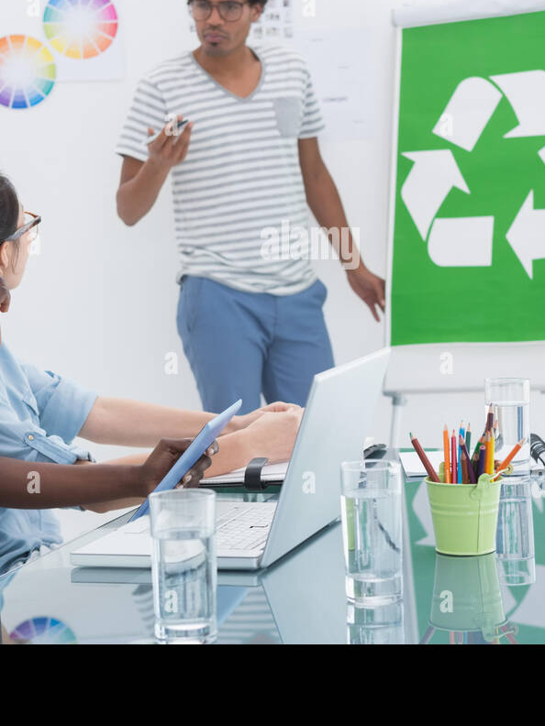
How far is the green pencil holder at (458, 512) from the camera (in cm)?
120.8
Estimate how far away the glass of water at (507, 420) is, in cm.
168.0
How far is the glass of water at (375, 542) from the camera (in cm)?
108.9
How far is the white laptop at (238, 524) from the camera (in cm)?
130.8
